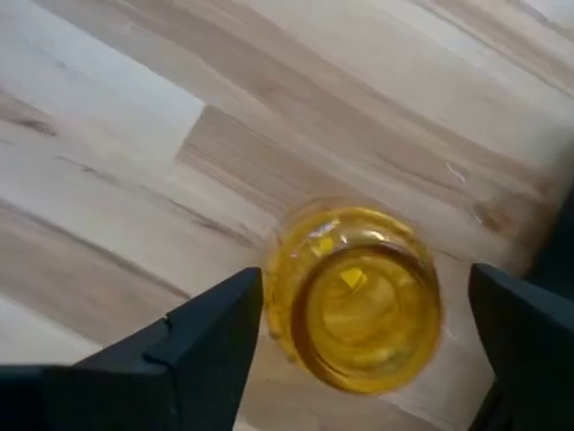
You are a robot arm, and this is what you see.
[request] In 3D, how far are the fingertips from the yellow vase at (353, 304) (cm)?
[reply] 1.1 centimetres
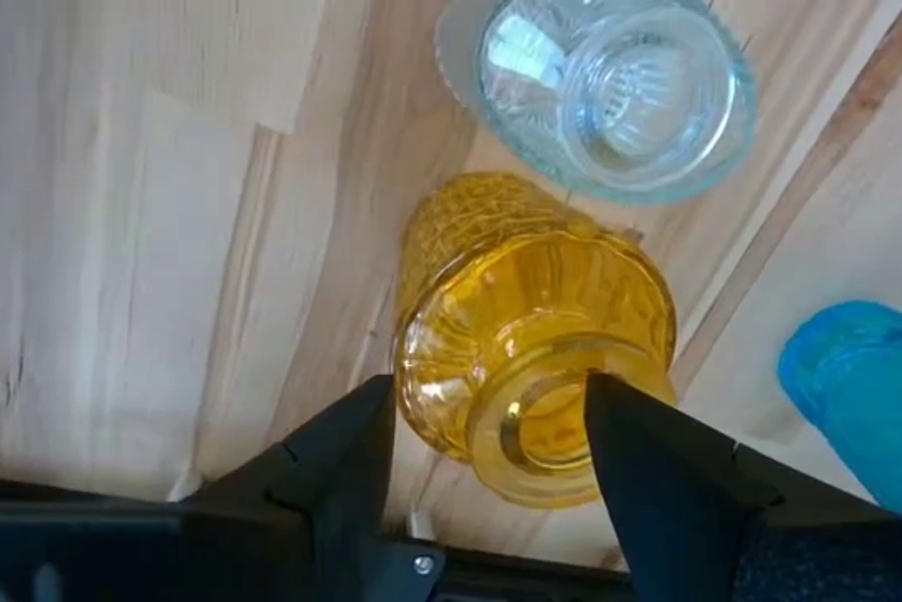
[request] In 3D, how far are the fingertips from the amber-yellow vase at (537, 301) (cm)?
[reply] 2.2 centimetres
